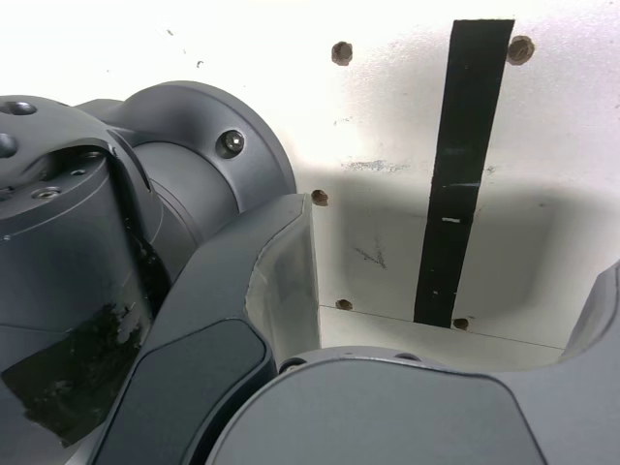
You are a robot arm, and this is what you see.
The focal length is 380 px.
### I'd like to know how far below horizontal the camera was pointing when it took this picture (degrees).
53 deg.

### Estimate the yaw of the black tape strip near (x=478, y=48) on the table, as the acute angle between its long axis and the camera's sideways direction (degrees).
87 deg.

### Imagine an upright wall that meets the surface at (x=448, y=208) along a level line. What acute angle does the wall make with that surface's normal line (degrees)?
0 deg.

